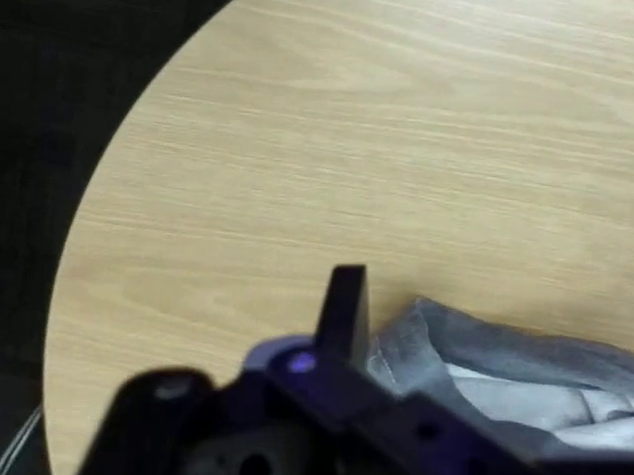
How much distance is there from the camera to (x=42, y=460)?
63.11 inches

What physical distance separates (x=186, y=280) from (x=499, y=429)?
29.2 centimetres

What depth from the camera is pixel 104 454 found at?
10.0 centimetres

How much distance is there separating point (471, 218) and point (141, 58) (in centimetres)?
98.3

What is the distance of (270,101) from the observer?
59.8cm

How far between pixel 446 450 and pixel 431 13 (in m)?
0.52

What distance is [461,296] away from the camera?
59.8 centimetres

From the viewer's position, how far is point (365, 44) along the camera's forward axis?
57.4 cm

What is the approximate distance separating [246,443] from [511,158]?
0.49 metres

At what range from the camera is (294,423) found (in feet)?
0.36

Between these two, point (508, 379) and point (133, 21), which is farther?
point (133, 21)

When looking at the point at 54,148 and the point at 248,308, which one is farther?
the point at 54,148

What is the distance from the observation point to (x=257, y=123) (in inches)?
23.74

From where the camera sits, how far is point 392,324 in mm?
587

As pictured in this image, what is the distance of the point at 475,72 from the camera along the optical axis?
563 millimetres

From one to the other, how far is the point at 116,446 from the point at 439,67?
1.672 ft

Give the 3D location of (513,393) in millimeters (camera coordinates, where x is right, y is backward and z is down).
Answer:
(162, -584, 130)

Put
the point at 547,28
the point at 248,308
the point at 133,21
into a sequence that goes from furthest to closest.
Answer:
the point at 133,21 → the point at 248,308 → the point at 547,28

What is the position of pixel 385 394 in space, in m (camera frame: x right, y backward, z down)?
(0.010, -0.101, 0.022)

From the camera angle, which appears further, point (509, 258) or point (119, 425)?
point (509, 258)

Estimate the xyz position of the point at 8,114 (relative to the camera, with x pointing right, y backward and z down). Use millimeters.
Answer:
(-578, -1468, -236)

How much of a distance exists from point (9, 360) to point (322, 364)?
1.59 metres

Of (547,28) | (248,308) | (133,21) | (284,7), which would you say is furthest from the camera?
(133,21)
